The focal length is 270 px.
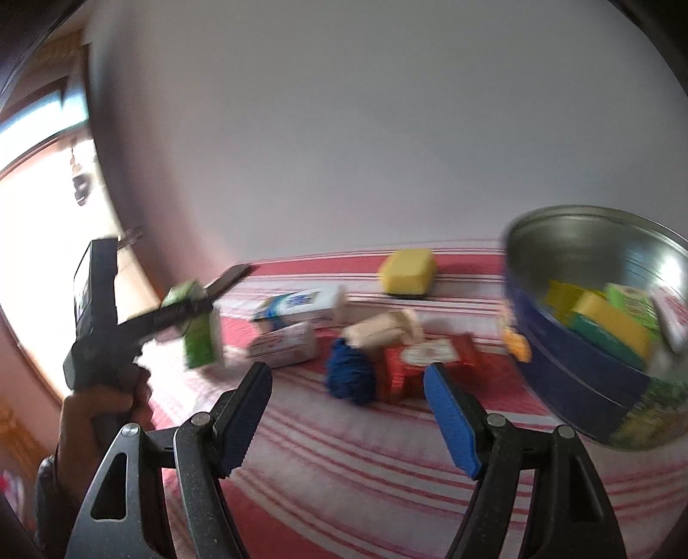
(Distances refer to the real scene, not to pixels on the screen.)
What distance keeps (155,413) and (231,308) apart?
0.22 m

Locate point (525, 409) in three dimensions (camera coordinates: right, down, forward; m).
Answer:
(0.130, 0.082, 0.143)

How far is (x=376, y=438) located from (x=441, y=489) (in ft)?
0.20

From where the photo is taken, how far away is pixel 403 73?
260 mm

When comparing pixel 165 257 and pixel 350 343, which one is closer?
pixel 350 343

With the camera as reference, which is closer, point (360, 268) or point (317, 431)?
point (317, 431)

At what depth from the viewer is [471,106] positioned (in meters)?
0.25

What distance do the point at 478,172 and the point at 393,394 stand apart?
310mm

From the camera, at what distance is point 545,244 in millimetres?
226

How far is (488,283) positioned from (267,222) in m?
0.43

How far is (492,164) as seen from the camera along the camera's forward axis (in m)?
0.29

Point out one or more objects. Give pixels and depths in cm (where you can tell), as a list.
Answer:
- beige packet (383, 329): 22.9 cm
- yellow sponge (409, 271): 30.1 cm
- round blue cookie tin (602, 379)
- blue ball (351, 374): 19.5 cm
- red packet (430, 357)
- red-and-white pack (284, 344): 24.8 cm

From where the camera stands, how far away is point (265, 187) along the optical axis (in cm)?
47.3

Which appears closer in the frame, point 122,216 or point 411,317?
point 411,317

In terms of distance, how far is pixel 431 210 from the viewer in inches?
14.67

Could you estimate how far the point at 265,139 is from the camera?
409mm

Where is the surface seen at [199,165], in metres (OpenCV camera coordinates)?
(-0.341, -0.305, 0.502)

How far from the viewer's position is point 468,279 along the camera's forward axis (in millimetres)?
303
